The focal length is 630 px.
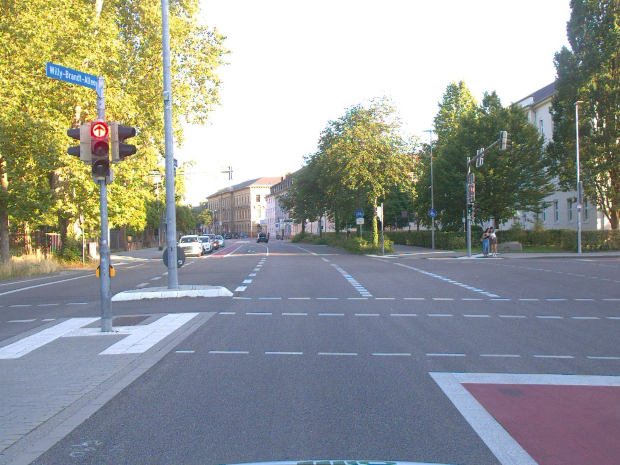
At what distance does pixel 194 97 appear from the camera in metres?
40.2

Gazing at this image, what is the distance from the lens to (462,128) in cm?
4634

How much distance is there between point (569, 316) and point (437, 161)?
1625 inches

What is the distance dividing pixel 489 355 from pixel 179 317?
584cm

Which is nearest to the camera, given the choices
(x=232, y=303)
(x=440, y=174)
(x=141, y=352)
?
(x=141, y=352)

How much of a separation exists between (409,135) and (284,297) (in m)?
28.7

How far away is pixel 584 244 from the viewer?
3821 cm

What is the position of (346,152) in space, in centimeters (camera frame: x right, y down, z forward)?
(244, -518, 4230)

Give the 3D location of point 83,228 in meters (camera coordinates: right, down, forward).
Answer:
(-13.08, -0.24, 36.12)

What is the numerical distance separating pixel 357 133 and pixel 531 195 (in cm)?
1425

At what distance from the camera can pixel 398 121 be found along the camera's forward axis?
44.6m

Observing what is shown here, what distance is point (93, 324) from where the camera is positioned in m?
11.1

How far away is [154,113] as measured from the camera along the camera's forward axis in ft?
128

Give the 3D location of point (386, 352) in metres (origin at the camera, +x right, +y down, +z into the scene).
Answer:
(1.00, 1.49, 8.16)

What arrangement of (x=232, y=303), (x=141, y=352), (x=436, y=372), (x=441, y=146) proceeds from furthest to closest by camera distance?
1. (x=441, y=146)
2. (x=232, y=303)
3. (x=141, y=352)
4. (x=436, y=372)

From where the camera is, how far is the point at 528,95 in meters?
64.9

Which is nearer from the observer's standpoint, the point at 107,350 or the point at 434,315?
the point at 107,350

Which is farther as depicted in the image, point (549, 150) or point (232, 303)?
point (549, 150)

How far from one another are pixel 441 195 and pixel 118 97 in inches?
974

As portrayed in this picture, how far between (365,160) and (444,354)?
3314 cm

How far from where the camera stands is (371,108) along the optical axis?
164 ft

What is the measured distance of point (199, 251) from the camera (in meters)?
48.9

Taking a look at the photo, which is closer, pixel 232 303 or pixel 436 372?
pixel 436 372
